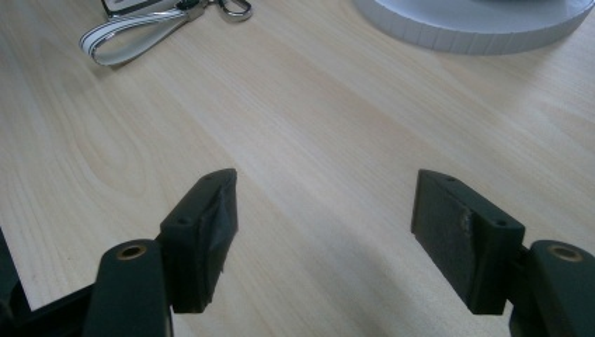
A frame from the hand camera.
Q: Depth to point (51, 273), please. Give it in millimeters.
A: Looks like 140 millimeters.
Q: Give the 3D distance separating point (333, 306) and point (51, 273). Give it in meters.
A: roughly 0.129 meters
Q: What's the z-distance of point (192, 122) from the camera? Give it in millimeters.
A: It's roughly 178 millimeters from the lens.
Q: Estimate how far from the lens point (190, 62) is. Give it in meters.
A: Somewhere near 0.203 meters.
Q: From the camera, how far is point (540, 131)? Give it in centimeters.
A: Depth: 15.9 centimeters.
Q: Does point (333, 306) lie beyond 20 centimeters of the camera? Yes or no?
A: No.
